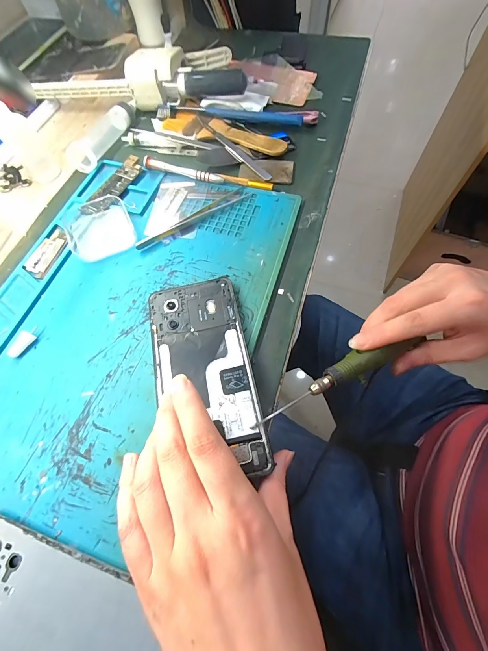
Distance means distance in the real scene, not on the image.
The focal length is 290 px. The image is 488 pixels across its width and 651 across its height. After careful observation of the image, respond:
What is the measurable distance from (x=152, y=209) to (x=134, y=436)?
0.230m

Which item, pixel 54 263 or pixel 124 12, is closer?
pixel 54 263

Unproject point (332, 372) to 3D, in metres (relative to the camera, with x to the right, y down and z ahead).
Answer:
(0.067, 0.036, 0.223)

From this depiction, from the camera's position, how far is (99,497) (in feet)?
0.662

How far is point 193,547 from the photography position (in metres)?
0.139

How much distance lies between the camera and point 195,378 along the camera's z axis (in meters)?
0.223

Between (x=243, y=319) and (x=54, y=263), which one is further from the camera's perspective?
(x=54, y=263)

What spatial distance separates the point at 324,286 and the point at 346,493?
0.829 meters

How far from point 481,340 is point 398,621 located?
0.297 m

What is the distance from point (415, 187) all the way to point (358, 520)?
1092 mm

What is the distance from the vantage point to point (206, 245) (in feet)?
0.957

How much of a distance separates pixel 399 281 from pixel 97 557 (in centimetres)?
115.1

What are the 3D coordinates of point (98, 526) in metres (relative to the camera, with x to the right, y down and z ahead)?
(-0.096, 0.133, 0.194)

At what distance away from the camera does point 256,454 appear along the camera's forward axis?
0.199 meters

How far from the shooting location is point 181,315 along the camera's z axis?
251 millimetres

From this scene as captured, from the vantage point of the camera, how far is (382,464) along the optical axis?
0.382 m

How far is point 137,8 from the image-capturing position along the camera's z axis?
1.426 ft

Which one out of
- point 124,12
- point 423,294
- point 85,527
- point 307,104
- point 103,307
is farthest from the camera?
point 124,12

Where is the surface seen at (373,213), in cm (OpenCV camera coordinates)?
(54.9, -47.6, 125.7)

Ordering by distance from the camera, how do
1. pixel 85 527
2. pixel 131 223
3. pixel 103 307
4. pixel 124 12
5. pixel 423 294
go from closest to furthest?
pixel 85 527 < pixel 423 294 < pixel 103 307 < pixel 131 223 < pixel 124 12

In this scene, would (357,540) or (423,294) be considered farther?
(357,540)

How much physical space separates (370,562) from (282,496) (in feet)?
0.746

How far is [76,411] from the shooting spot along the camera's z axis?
228 millimetres
